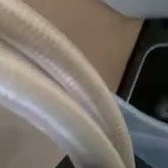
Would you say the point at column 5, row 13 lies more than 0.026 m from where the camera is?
Yes
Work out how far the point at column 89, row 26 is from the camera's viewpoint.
I'd say 14.7 cm.
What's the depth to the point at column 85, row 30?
Depth: 14.6 cm.
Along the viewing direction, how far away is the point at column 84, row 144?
Approximately 6.5 cm.
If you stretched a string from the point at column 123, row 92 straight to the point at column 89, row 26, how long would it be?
That's roughly 3.3 cm.
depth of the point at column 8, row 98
Roughly 5.9 cm.
